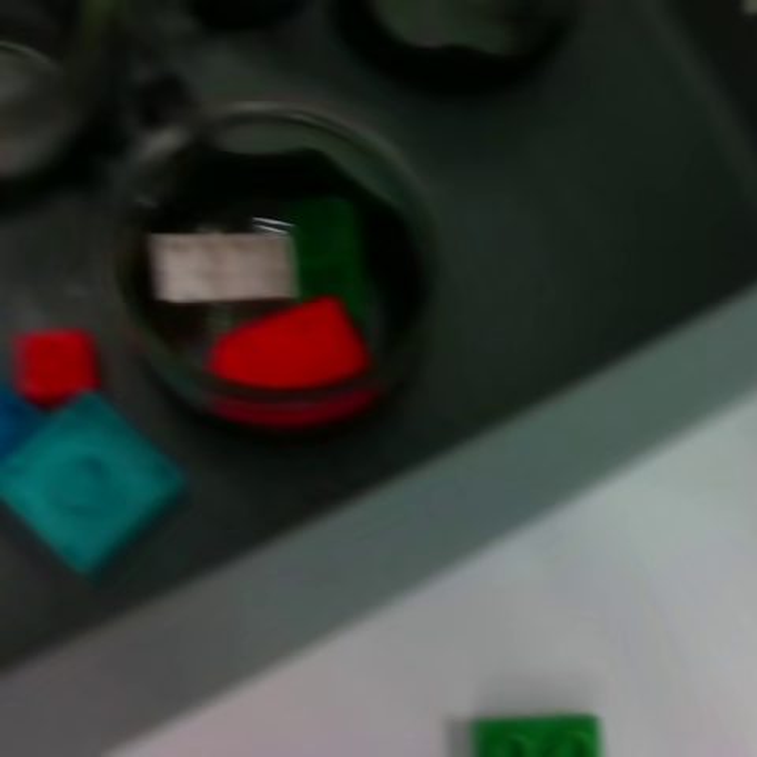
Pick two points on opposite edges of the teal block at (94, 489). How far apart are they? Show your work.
True size ~ 3.5 cm
Edges: (36, 431), (140, 535)
Apparent size = sqrt((140 - 36)**2 + (535 - 431)**2) = 147 px
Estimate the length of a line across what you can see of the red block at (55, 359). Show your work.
True size ~ 1.9 cm
Edges: (51, 330), (61, 404)
Apparent size = sqrt((61 - 51)**2 + (404 - 330)**2) = 75 px
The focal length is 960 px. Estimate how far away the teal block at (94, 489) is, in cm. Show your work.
Depth = focal length * true size / apparent size = 960 * 3.5 / 147 = 22.9 cm
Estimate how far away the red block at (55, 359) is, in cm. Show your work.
Depth = focal length * true size / apparent size = 960 * 1.9 / 75 = 24.3 cm
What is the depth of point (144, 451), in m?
0.233
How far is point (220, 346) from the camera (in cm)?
24.4
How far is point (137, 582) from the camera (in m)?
0.232
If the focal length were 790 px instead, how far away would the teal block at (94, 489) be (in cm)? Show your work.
Depth = focal length * true size / apparent size = 790 * 3.5 / 147 = 18.8 cm
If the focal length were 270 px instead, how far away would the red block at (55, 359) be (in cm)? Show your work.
Depth = focal length * true size / apparent size = 270 * 1.9 / 75 = 6.8 cm
